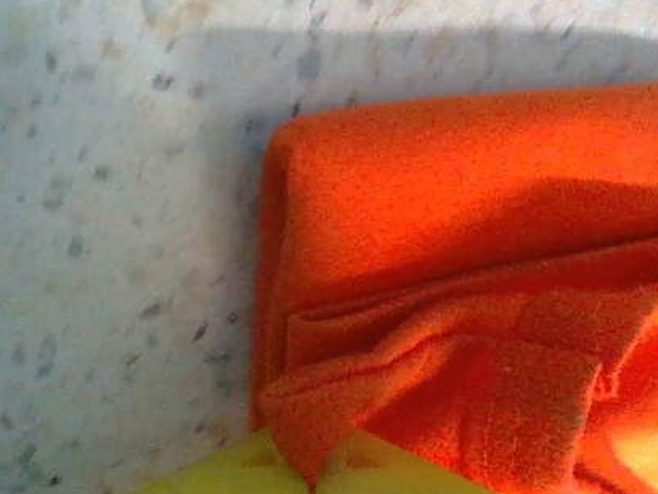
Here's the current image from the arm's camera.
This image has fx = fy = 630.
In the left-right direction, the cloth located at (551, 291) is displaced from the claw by 0.037 metres right.
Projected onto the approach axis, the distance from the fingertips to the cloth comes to 0.016 metres.
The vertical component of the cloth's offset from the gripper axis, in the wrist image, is 0.020 metres up.
